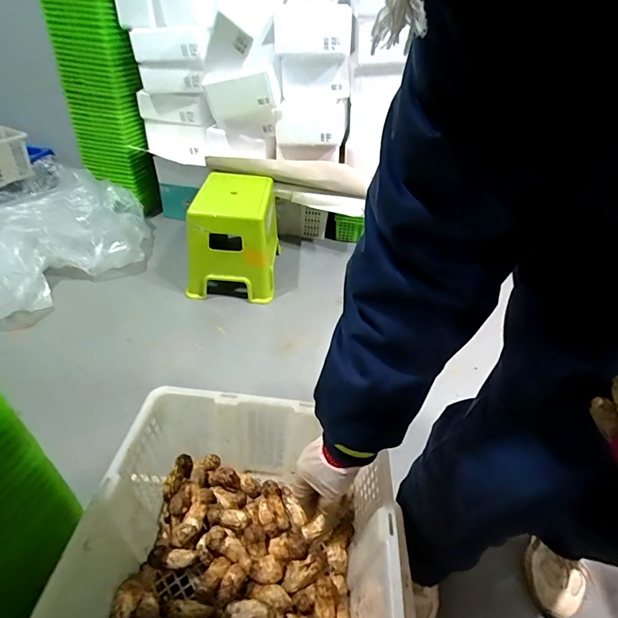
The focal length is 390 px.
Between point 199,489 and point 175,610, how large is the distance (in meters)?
0.141

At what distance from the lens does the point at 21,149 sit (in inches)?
52.03

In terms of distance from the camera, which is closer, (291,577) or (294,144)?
(291,577)

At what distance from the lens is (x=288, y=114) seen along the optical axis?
1239mm

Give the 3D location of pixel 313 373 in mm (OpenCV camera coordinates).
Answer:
(13, 178, 1068)

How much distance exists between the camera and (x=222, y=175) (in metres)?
1.216

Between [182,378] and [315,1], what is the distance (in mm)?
1080

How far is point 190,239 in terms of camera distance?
1.092m

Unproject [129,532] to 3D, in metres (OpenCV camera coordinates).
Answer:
(-0.232, 0.288, 0.497)

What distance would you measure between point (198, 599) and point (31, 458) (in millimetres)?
275

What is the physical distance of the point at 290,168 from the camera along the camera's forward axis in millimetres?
1267

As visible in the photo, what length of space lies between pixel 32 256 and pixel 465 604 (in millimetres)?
1332

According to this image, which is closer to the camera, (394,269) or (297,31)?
(394,269)

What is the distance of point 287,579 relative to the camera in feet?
1.689

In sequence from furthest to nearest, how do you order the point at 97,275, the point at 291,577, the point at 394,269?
1. the point at 97,275
2. the point at 291,577
3. the point at 394,269

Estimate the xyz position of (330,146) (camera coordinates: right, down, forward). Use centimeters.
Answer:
(7.2, -55.0, 130.5)

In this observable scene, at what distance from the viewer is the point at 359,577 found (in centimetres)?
50.0

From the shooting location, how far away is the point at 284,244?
1.485 meters

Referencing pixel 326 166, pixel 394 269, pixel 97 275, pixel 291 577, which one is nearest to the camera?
pixel 394 269

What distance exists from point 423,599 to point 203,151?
1388mm

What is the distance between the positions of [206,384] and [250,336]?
0.200 meters

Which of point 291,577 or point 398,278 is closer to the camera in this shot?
point 398,278

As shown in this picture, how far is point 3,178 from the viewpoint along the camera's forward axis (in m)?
1.318
